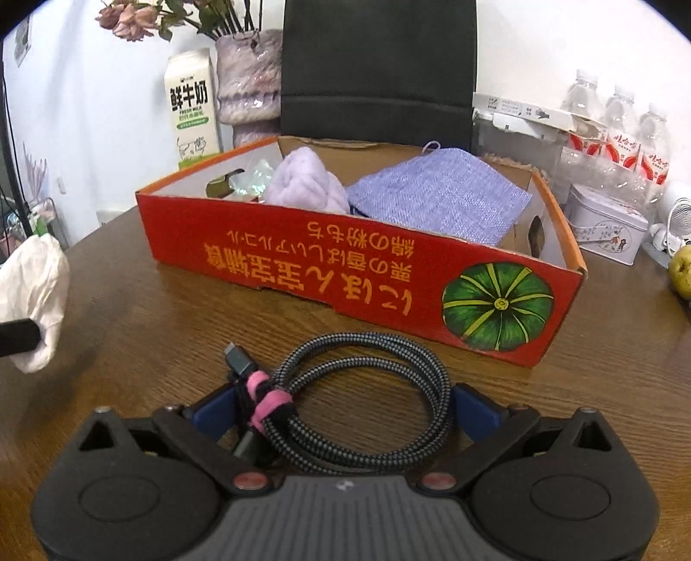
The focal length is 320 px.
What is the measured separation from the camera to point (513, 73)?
1.018 ft

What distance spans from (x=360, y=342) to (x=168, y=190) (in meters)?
0.226

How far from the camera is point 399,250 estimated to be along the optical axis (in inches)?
6.15

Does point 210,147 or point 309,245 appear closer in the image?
point 309,245

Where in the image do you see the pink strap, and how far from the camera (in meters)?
(267, 402), 0.120 meters

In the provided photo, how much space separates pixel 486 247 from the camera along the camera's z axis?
136mm

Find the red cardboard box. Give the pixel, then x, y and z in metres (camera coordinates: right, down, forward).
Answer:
(346, 268), at (0.000, -0.024, 0.177)

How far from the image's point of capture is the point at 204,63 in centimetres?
33.7

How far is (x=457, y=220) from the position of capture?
0.678 feet

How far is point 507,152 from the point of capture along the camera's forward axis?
0.312m

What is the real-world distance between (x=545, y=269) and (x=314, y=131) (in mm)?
358

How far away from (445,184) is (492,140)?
17.1 centimetres

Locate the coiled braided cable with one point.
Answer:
(367,388)

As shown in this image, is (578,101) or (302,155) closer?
(302,155)

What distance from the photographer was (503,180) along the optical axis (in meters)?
0.210

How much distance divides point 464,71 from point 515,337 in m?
0.291

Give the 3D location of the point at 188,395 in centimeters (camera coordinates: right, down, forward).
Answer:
(-8.6, 4.6, 15.5)

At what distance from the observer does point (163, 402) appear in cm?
15.1

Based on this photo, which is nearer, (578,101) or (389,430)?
(389,430)

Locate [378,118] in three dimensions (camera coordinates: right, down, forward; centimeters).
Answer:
(3.8, -23.1, 33.6)
